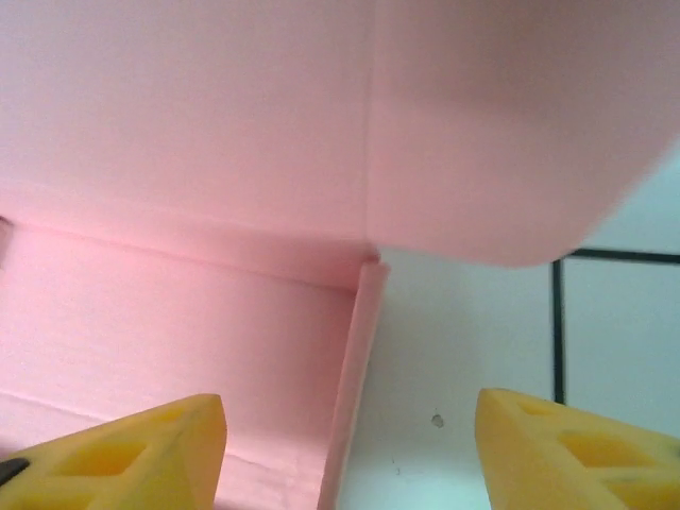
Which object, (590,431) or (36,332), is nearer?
(590,431)

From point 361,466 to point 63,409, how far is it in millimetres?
105

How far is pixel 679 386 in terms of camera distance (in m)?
0.129

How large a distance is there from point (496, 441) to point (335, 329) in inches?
2.74

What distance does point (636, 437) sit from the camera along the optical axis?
0.221ft

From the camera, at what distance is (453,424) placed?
0.132 m

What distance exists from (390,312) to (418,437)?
4.0 centimetres

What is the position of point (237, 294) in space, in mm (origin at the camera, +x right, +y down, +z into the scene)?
(-36, 13, 149)

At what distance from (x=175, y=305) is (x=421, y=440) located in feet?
0.313

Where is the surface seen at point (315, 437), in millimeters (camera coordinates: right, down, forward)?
(-8, 57, 135)

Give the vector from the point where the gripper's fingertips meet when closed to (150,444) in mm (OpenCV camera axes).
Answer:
(-33, -4, -24)

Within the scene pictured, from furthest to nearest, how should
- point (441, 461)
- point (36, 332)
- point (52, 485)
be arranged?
point (36, 332) > point (441, 461) > point (52, 485)

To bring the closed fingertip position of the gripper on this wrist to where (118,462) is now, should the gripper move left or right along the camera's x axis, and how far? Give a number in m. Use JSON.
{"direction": "left", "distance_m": 0.041}

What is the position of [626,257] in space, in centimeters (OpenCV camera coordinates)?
(9.6, -0.1, 14.0)

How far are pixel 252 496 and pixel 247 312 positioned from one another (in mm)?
59

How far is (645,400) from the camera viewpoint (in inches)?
5.07

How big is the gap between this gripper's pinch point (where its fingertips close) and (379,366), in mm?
47

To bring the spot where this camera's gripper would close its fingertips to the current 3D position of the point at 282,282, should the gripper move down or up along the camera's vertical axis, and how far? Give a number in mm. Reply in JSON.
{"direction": "up", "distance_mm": 26}

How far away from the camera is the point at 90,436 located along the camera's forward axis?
0.071m

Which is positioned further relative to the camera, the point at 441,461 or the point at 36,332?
the point at 36,332

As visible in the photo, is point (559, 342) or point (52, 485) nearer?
point (52, 485)

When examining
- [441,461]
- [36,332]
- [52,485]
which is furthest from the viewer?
[36,332]

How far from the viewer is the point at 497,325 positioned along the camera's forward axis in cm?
13.8

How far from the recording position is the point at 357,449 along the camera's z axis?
133 millimetres

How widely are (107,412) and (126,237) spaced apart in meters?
0.061

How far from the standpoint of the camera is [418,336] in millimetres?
140

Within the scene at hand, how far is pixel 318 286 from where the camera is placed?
147mm
